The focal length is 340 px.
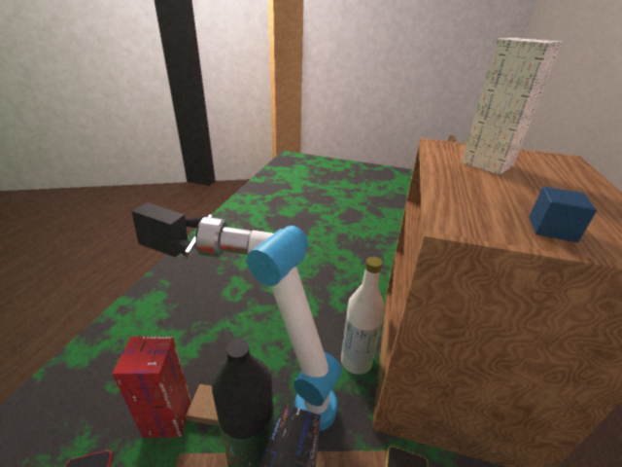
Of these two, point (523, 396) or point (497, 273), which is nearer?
point (497, 273)

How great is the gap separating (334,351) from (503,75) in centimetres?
66.3

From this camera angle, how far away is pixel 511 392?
0.525 metres

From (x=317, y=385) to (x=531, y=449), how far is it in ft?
1.269

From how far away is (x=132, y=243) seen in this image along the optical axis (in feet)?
8.060

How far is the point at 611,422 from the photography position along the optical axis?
1.489 meters

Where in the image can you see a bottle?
(243, 406)

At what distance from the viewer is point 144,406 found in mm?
590

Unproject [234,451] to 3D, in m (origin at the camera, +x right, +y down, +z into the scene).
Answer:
(-0.121, 0.346, 0.536)

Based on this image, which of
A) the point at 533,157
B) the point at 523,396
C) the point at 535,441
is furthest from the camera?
the point at 533,157

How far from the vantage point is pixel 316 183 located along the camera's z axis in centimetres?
162.8

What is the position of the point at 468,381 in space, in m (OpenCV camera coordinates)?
(0.251, 0.235, 0.536)

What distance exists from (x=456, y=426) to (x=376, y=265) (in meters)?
0.319

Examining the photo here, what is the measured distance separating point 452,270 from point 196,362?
0.627 meters

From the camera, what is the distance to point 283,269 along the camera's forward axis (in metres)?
0.507

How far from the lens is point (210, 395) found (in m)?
0.704

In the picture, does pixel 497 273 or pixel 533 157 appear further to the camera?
pixel 533 157

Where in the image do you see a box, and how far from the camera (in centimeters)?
[158, 227], 64.8 centimeters

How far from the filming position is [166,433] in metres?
0.644
